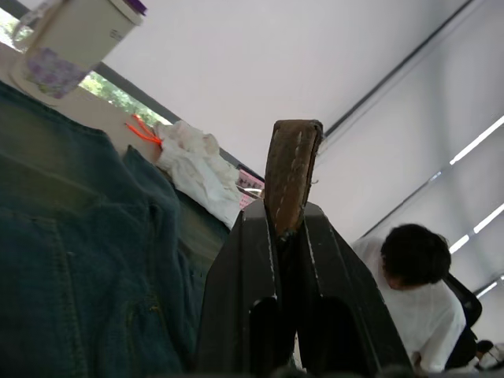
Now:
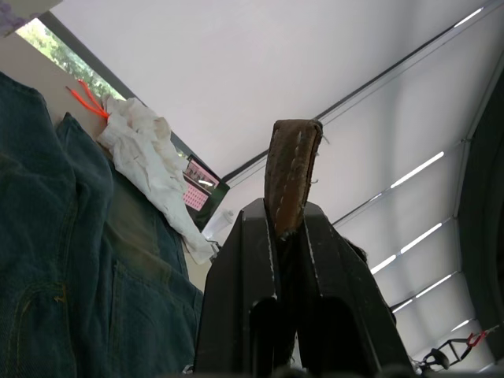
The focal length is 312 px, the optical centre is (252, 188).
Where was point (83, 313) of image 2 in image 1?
[176, 318]
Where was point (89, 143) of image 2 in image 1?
[151, 169]
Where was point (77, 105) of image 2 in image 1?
[135, 136]
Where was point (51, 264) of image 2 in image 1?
[143, 278]
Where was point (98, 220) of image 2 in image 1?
[172, 236]
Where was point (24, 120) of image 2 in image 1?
[99, 157]
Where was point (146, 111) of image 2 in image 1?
[194, 131]
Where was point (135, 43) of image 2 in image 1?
[172, 71]
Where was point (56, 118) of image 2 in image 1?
[121, 152]
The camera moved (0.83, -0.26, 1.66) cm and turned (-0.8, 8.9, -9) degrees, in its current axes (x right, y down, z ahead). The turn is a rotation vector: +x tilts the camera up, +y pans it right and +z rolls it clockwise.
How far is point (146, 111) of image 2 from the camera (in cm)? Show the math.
In image 1: (194, 131)
Lens distortion: small
Without the rotation = (194, 131) rotated by (0.8, -8.9, 9) degrees = (153, 111)
Disparity in x = 153 - 146 = 7 px, too small to triangulate
Estimated depth ≈ 61.7 cm
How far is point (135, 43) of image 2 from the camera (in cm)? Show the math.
In image 1: (172, 71)
Lens distortion: small
Without the rotation = (172, 71) rotated by (0.8, -8.9, 9) degrees = (139, 44)
Disparity in x = 139 - 135 = 4 px, too small to triangulate
Estimated depth ≈ 81.3 cm
